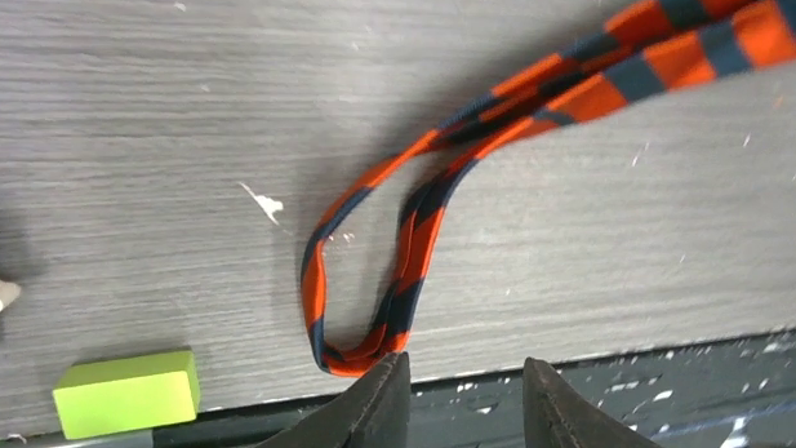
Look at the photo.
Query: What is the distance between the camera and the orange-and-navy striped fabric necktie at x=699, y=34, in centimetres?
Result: It's 27.0 centimetres away.
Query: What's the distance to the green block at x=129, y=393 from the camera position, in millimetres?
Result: 234 millimetres or so.
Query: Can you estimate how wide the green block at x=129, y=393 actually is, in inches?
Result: About 1.2 inches, judging by the image.
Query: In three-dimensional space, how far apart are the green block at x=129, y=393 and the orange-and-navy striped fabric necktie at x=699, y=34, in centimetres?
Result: Looks like 30.9 centimetres.
